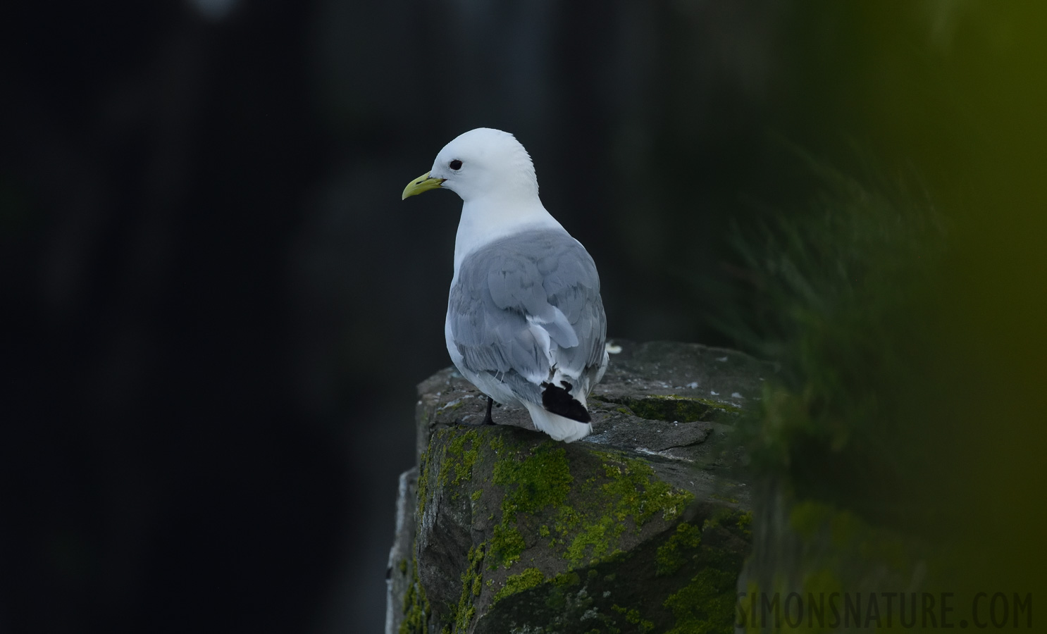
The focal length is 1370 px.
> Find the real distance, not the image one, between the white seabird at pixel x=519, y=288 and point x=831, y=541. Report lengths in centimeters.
41.0 cm.
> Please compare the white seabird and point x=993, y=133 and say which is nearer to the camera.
Point x=993, y=133.
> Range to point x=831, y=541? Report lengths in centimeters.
90.0 cm.
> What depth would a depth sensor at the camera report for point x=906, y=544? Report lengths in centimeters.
87.5 cm.
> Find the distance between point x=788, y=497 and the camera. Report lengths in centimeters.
92.2 cm.
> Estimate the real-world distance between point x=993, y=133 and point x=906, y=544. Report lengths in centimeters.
27.2 cm.
